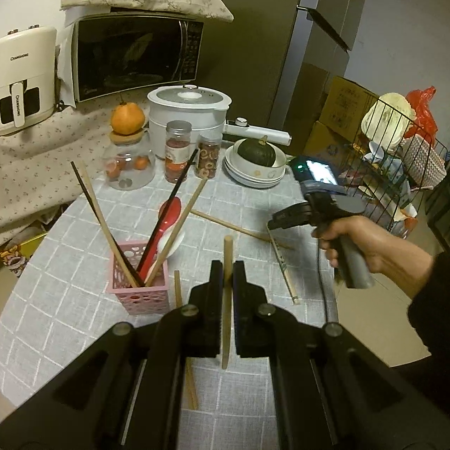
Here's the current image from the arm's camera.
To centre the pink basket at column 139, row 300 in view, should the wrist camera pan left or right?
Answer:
left
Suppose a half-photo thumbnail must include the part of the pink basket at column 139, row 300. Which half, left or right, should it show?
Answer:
left
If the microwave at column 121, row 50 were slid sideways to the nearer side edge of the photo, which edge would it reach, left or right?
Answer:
left
